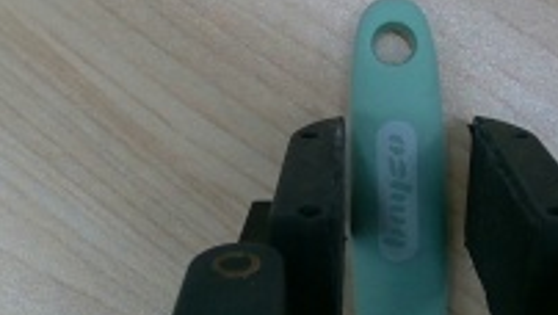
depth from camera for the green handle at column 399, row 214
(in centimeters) 8.8 centimeters.
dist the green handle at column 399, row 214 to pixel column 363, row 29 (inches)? 1.4 inches.
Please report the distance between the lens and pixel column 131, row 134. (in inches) 4.7 inches.
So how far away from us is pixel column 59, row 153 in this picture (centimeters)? 12.3 centimeters.
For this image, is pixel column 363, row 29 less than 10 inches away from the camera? Yes.
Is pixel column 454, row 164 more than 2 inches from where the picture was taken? Yes.
